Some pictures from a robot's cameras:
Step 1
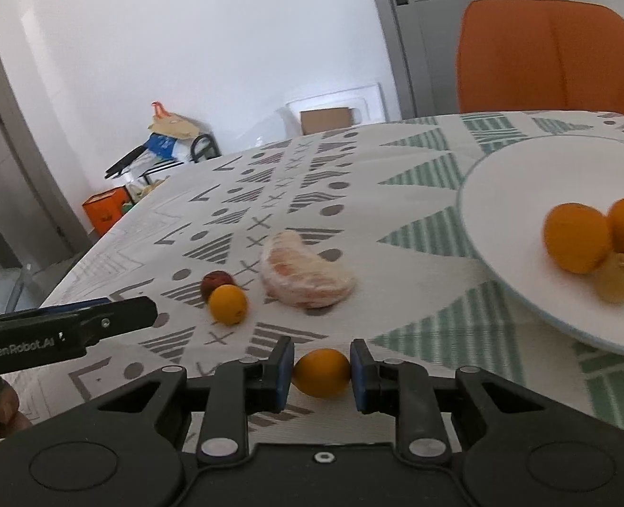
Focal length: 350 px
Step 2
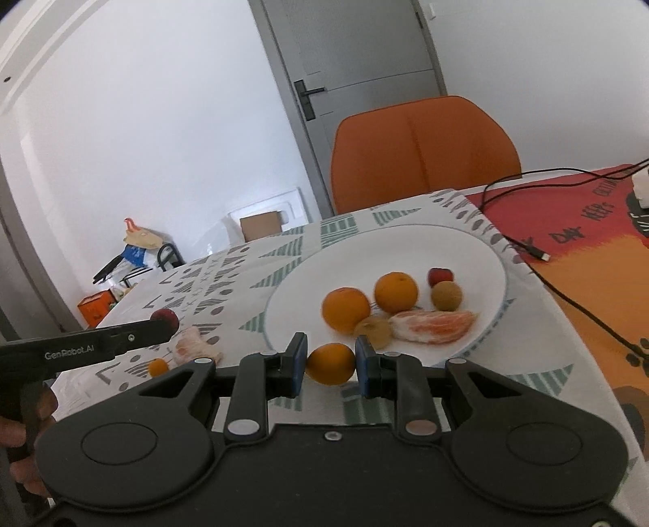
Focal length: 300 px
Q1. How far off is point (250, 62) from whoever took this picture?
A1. Maybe 1.322 m.

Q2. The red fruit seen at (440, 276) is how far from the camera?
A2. I'd say 0.252 m.

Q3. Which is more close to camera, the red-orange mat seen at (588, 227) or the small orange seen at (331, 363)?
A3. The small orange is nearer.

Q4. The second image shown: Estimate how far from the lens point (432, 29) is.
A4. It's roughly 1.166 m from the lens.

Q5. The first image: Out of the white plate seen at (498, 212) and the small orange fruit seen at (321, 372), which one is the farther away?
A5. The white plate, I'd say.

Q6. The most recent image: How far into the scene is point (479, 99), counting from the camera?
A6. Maybe 1.086 m.

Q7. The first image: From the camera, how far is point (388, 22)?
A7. It's about 1.263 m away.

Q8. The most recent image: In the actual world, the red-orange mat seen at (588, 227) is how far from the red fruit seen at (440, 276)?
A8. I get 0.237 m.

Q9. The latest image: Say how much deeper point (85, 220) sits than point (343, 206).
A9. 1.041 m.

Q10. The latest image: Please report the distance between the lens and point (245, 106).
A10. Estimated at 1.447 m.

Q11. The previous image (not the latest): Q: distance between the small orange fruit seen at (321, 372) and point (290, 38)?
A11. Close to 1.663 m.

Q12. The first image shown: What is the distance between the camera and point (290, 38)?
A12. Point (290, 38) sits about 1.419 m away.

